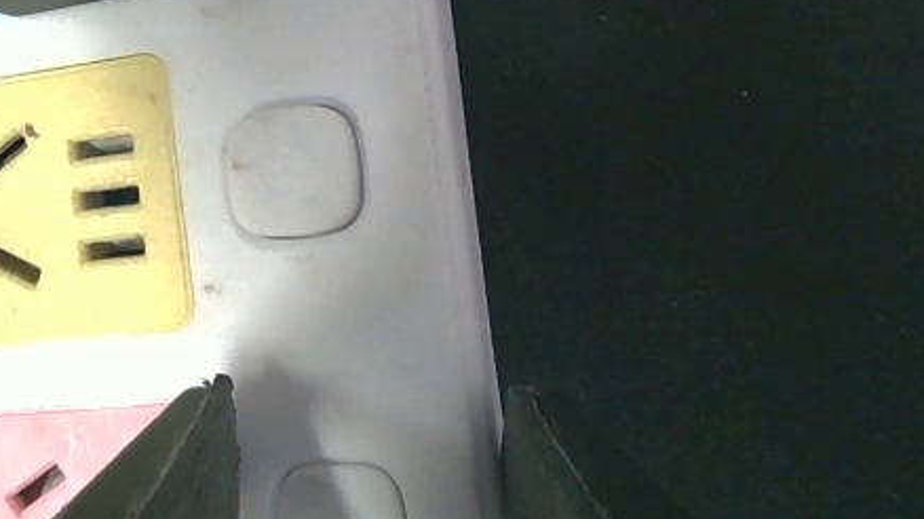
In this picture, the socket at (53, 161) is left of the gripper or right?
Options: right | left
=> left
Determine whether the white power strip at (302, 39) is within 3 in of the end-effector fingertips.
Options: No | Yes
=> Yes
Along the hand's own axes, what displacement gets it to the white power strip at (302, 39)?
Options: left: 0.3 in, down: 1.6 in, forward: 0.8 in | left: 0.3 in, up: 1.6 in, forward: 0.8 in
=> left: 0.3 in, up: 1.6 in, forward: 0.8 in
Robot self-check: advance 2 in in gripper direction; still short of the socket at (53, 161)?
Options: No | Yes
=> No
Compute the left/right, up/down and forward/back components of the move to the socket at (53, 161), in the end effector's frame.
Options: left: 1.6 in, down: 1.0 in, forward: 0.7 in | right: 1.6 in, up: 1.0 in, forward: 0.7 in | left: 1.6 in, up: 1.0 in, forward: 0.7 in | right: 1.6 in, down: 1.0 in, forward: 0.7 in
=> left: 1.6 in, up: 1.0 in, forward: 0.7 in
